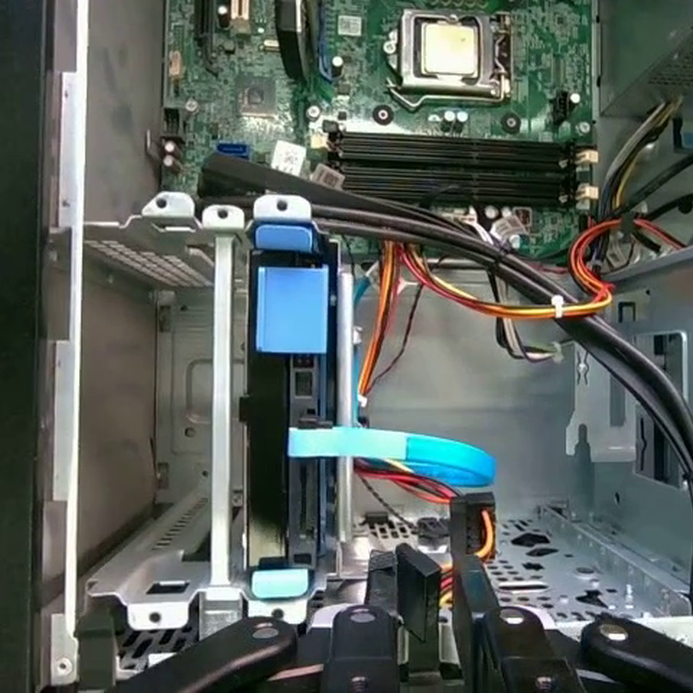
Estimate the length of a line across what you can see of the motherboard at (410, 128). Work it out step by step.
Physical span ≈ 24.2 cm
Edges: (165, 128), (591, 128)
Span in the image = 591 - 165 = 426 px
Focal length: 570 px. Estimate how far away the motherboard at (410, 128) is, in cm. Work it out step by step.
Depth = focal length × physical span / span in the image = 570 × 24.2 / 426 = 32.4 cm
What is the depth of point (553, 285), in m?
0.260
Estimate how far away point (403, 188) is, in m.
0.319
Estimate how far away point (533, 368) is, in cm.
34.9
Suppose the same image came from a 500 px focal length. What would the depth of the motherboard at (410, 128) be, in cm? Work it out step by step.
Depth = focal length × physical span / span in the image = 500 × 24.2 / 426 = 28.4 cm
